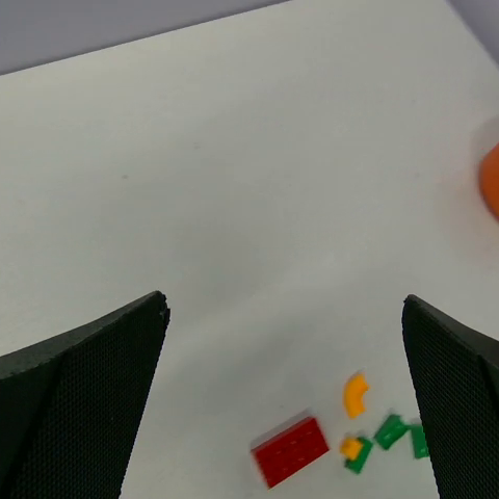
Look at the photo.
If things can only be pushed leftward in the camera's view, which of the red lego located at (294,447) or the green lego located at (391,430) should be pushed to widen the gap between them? The red lego.
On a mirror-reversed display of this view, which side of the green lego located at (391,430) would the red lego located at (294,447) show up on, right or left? Right.
